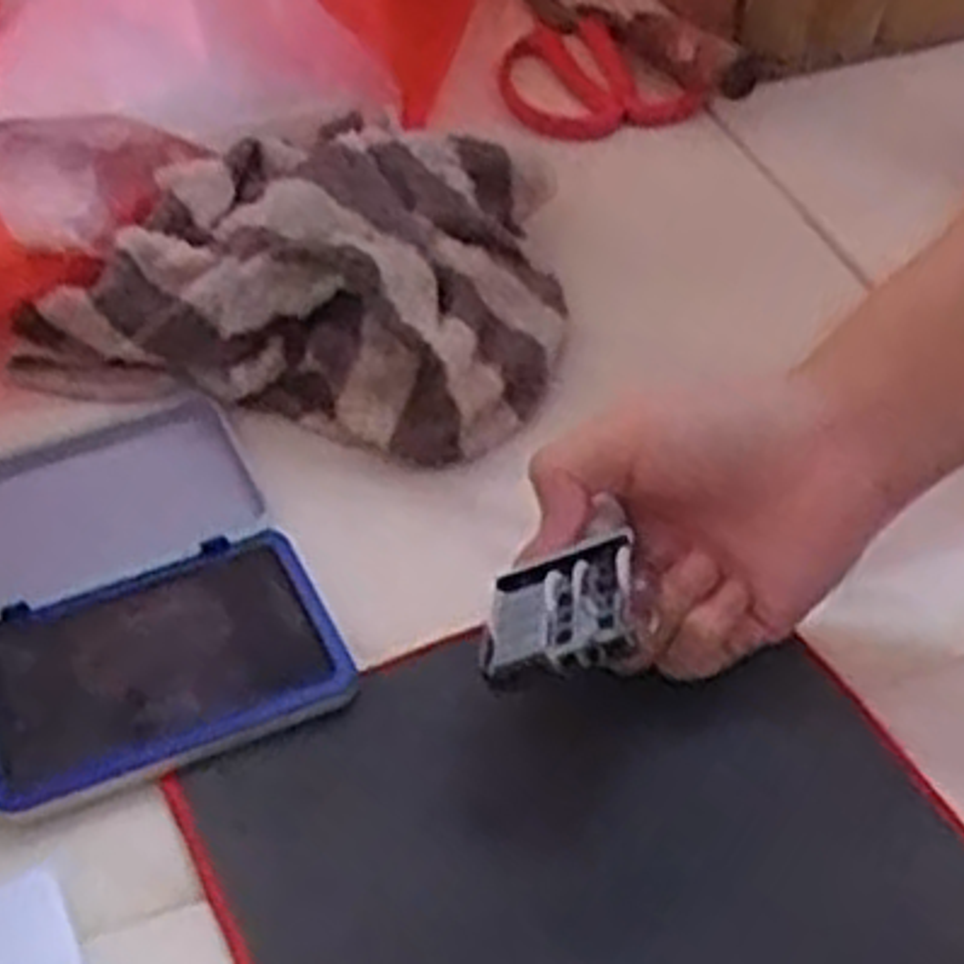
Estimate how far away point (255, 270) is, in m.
0.624
